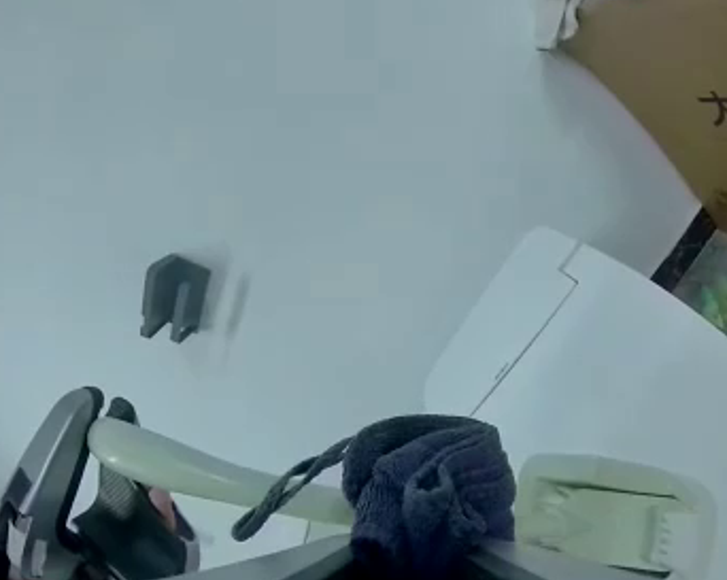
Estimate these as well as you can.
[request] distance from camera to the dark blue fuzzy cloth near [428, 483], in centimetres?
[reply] 8 cm
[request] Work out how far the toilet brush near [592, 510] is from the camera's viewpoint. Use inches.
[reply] 6 in
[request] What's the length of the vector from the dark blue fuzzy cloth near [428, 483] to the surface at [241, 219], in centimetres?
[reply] 67 cm
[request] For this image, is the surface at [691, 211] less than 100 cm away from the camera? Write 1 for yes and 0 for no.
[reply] 1
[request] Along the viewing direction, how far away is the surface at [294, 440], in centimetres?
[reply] 86 cm
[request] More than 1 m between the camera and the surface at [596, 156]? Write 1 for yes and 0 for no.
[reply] 0
